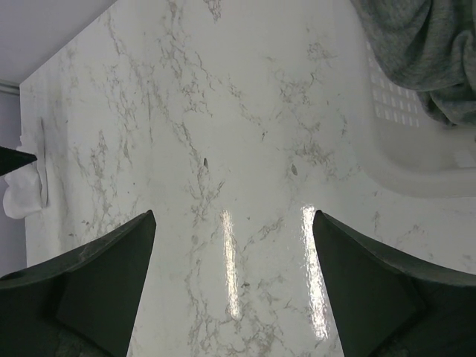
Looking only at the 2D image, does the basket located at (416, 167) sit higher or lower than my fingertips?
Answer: higher
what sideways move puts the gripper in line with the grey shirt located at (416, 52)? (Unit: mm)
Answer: right by 111
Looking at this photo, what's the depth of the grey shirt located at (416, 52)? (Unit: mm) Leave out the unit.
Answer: 173
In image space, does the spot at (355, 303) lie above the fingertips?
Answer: no
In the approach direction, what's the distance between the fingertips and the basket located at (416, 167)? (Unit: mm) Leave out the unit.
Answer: 25
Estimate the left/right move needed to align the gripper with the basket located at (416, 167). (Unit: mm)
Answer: right by 100
